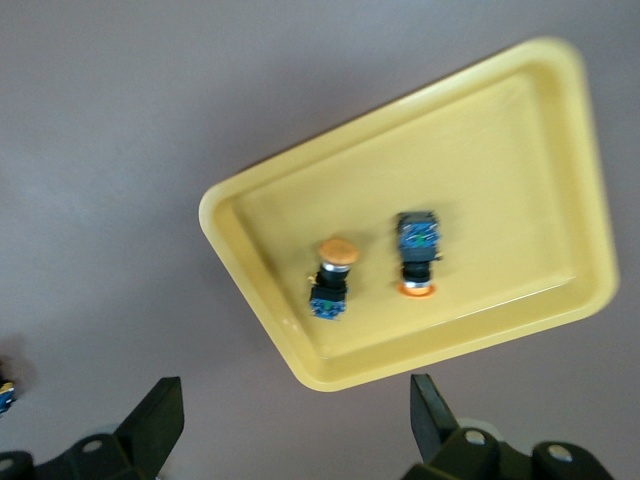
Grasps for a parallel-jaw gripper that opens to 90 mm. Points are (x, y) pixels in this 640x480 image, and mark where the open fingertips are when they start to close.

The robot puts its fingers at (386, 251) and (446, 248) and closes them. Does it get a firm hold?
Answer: Yes

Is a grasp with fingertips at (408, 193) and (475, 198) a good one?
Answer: No

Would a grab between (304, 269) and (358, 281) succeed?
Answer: Yes

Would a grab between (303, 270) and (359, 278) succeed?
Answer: Yes

